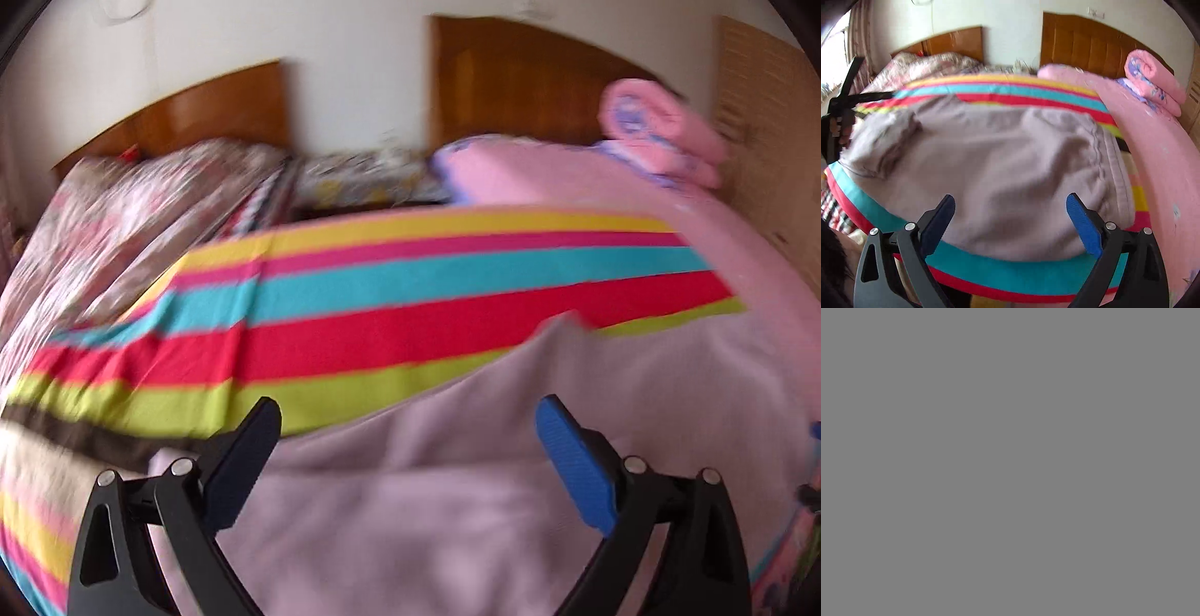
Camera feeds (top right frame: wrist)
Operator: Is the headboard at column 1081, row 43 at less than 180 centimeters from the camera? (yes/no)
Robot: yes
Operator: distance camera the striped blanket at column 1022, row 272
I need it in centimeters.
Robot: 11.6
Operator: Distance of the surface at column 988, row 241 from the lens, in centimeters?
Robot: 12.6
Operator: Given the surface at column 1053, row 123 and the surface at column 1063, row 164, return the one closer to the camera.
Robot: surface at column 1063, row 164
